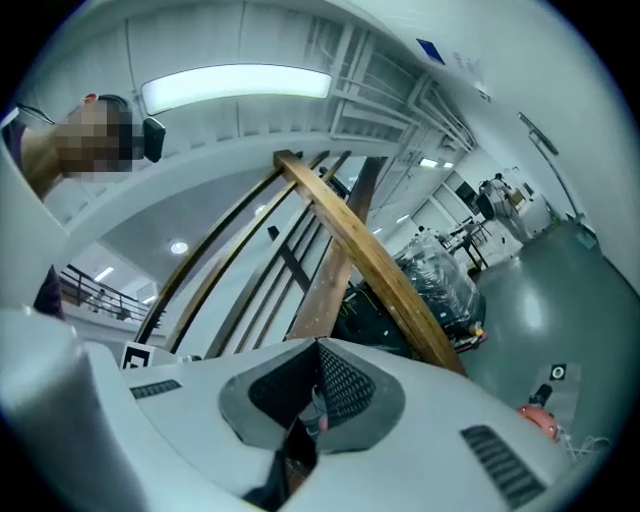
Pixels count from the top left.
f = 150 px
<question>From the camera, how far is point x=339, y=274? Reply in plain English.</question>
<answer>Point x=339, y=274 lies at roughly 0.890 metres from the camera.</answer>
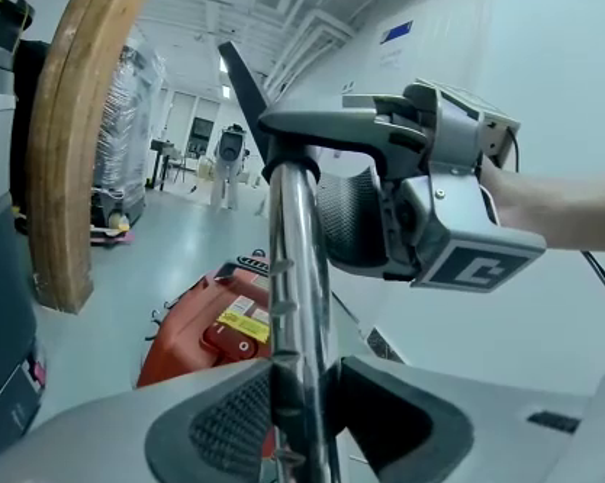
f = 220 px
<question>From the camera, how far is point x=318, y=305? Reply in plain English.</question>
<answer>Point x=318, y=305 lies at roughly 0.096 metres from the camera.</answer>
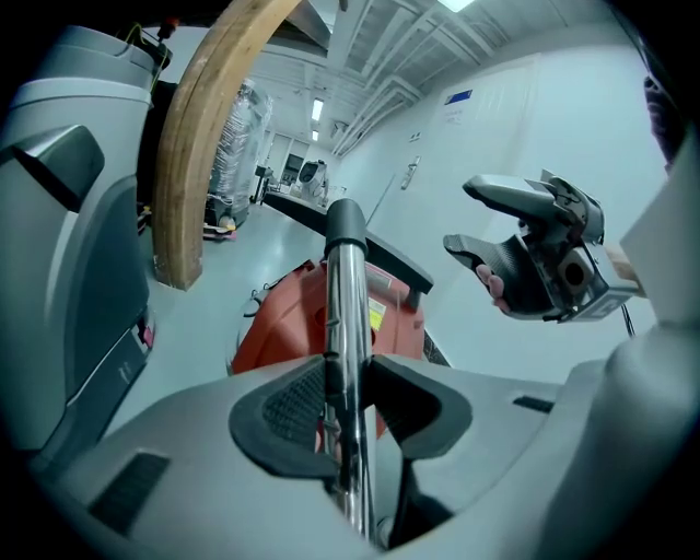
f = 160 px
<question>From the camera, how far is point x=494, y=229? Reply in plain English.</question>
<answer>Point x=494, y=229 lies at roughly 0.589 metres from the camera.</answer>
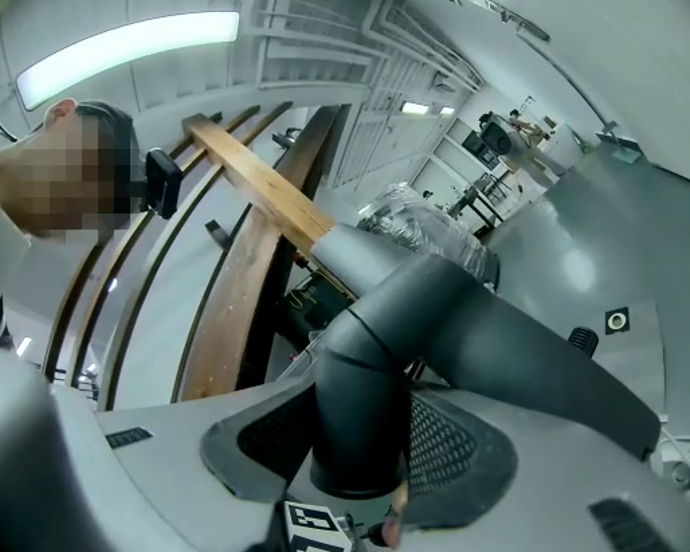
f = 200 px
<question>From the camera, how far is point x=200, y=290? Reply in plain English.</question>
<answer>Point x=200, y=290 lies at roughly 1.877 metres from the camera.</answer>
